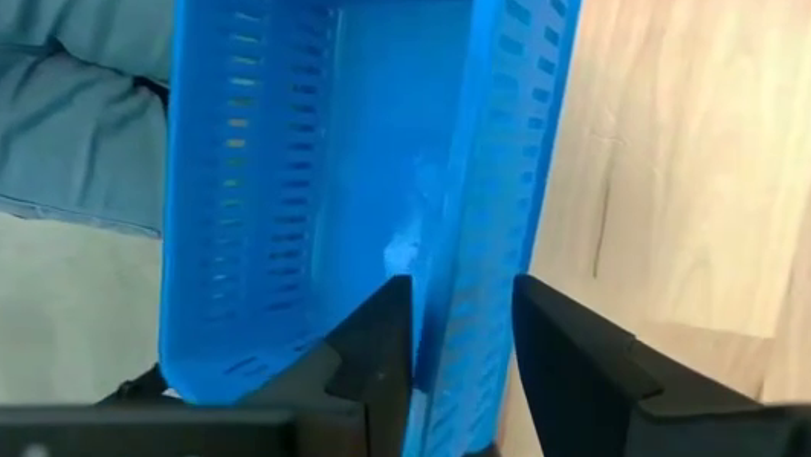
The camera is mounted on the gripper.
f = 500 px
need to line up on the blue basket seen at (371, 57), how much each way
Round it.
Left 1 inch, then up 2 inches.

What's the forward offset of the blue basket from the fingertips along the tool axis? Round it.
5 inches.

